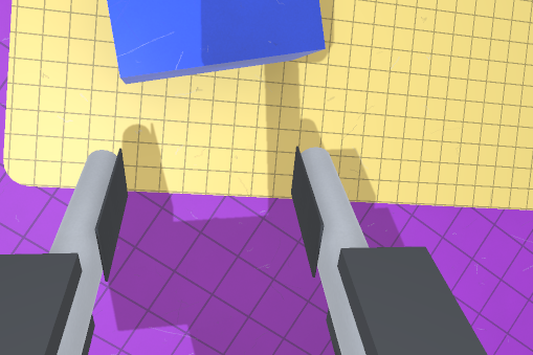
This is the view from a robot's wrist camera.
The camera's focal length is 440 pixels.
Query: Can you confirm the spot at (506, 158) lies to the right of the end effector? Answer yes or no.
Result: yes
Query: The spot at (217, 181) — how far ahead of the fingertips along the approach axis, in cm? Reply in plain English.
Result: Looking down the gripper's axis, the fingertips are behind the spot at (217, 181) by 4.1 centimeters.
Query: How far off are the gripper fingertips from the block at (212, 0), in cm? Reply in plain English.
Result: Measured at the fingertips, my distance to the block at (212, 0) is 6.8 centimeters.
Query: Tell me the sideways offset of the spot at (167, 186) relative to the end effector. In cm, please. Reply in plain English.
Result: The side-to-side move that centers the gripper on the spot at (167, 186) is 2.2 centimeters to the left.
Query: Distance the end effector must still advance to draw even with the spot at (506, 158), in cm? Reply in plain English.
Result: Counting only the direction the gripper points, the spot at (506, 158) is ahead of the jaw tips by 6.5 centimeters.
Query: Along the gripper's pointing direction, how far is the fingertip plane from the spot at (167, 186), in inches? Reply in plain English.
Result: Only counting the approach direction, the spot at (167, 186) is forward of the fingertip plane by 1.4 inches.
